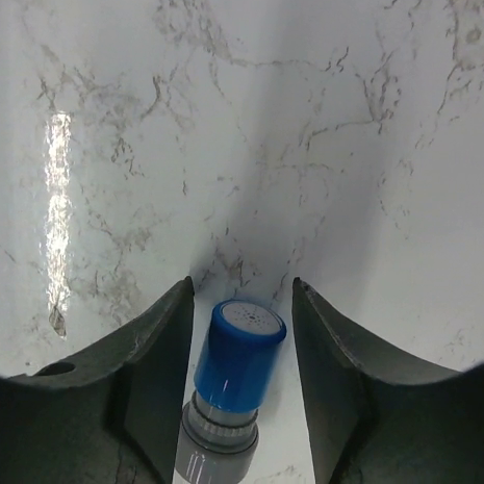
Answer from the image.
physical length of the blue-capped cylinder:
4 centimetres
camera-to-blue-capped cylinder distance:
13 centimetres
